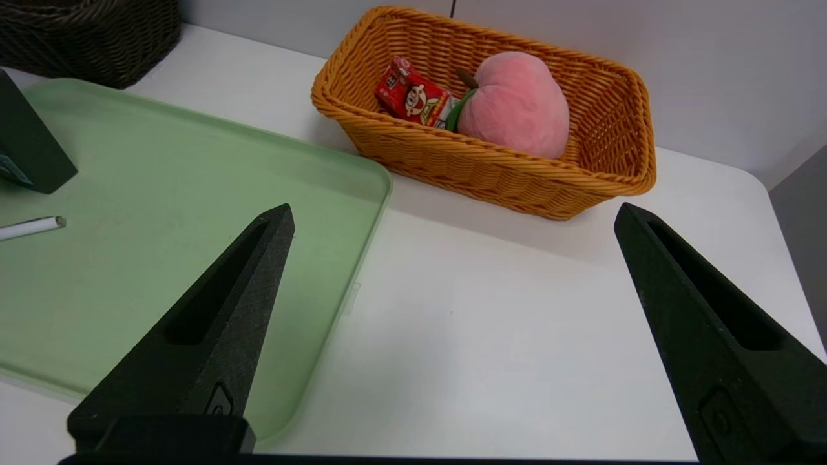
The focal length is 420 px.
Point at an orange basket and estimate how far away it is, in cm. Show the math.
Pixel: (546, 188)
Opposite edges: (320, 72), (654, 159)
Apparent size = sqrt((654 - 320)^2 + (159 - 72)^2) = 345 px
Physical size ≈ 29.0 cm
Depth = focal length * physical size / apparent size = 420 * 29.0 / 345 = 35.3 cm
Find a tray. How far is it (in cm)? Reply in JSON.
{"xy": [185, 172], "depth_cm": 38.6}
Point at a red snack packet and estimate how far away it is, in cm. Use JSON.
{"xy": [420, 102], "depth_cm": 40.6}
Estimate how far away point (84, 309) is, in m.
0.300
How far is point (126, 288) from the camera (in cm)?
31.3
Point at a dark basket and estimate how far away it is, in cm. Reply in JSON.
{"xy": [95, 41], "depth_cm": 38.5}
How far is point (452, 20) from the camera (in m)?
0.440
